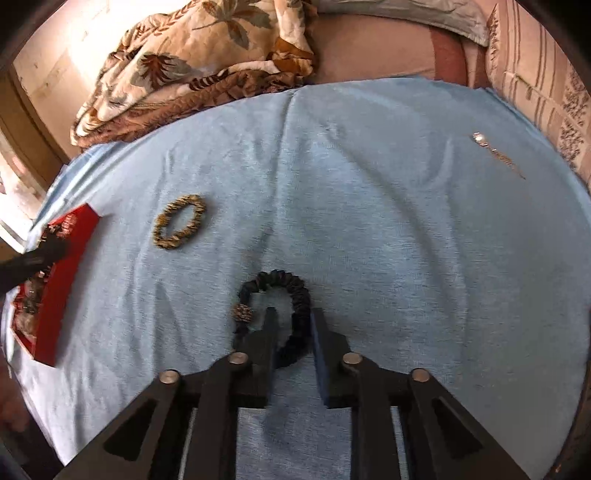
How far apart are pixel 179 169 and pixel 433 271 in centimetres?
28.9

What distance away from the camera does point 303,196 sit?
179mm

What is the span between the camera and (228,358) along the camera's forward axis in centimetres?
7.7

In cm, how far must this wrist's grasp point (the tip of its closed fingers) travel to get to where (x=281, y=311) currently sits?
0.9

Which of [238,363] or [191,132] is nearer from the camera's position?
[238,363]

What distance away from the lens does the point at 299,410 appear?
100 millimetres

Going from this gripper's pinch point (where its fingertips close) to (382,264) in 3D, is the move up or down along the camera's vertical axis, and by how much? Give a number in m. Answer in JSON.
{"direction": "up", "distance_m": 0.030}

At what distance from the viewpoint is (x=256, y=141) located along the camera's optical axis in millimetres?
238

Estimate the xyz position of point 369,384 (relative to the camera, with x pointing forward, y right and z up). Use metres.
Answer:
(0.063, 0.026, -0.043)

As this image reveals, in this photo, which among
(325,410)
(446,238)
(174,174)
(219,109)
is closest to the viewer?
(325,410)

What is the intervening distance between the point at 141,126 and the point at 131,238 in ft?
1.249

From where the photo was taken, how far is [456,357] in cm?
9.2

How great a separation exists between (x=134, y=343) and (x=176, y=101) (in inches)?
17.80

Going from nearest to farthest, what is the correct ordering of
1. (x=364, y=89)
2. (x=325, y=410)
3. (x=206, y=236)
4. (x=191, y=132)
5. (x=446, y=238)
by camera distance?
(x=325, y=410)
(x=446, y=238)
(x=206, y=236)
(x=364, y=89)
(x=191, y=132)

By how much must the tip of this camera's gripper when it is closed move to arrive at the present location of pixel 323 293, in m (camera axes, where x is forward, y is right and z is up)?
(0.005, 0.018, 0.013)

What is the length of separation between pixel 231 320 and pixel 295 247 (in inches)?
2.56

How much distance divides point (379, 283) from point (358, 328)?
3.1cm

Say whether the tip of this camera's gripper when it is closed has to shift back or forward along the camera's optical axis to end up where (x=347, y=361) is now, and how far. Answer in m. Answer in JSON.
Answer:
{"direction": "back", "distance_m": 0.053}

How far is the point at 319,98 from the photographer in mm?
280

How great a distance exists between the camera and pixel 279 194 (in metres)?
0.187

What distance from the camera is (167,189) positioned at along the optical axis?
0.232 m

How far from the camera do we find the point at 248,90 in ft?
1.141

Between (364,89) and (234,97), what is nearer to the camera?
(364,89)

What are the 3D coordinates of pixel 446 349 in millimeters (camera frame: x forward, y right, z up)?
(97, 86, -53)

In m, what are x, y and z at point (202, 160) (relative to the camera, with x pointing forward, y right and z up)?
(0.244, -0.108, 0.115)

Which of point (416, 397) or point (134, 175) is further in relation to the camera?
point (134, 175)

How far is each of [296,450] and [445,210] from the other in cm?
18.6
